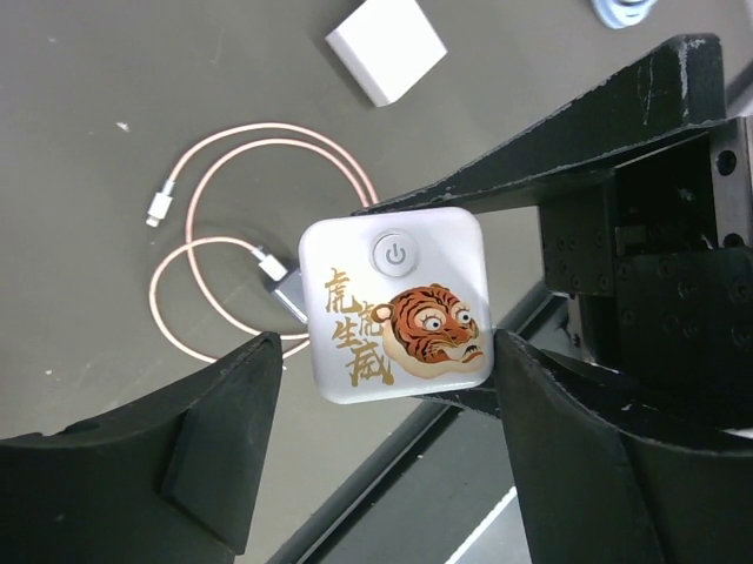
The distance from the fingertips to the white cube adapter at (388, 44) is 218 millimeters.
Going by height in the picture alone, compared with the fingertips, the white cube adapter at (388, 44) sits higher.
